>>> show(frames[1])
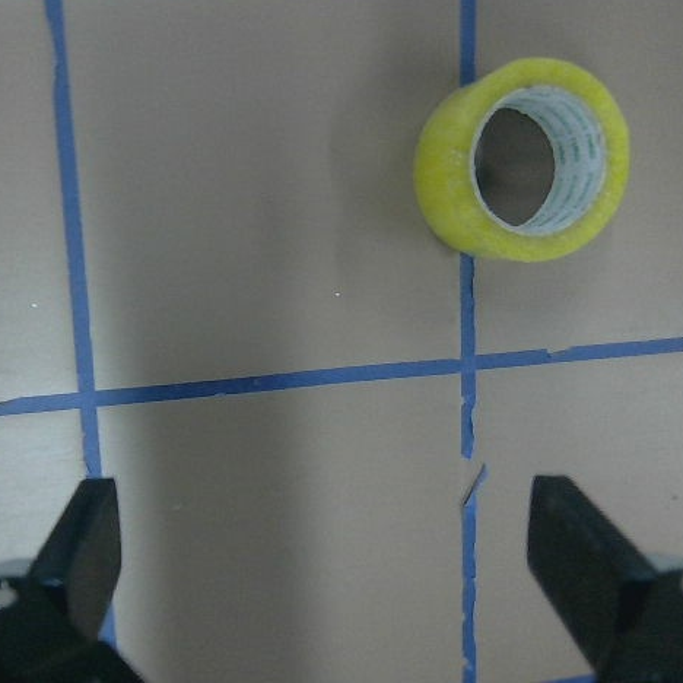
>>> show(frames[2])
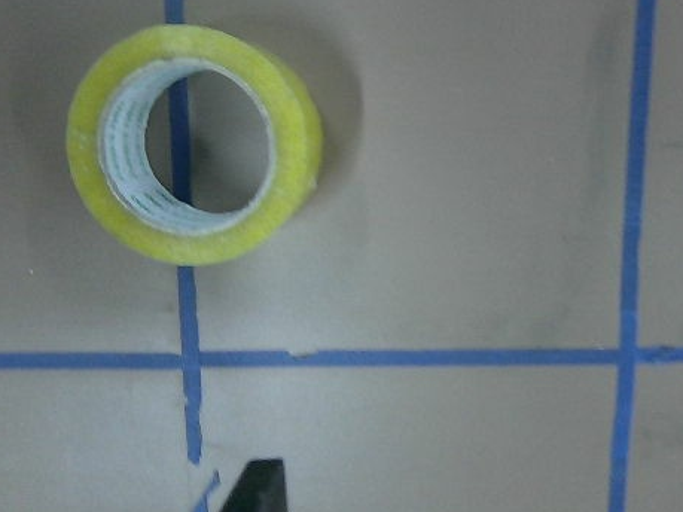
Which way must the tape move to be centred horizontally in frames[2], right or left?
Right.
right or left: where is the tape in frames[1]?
Right.
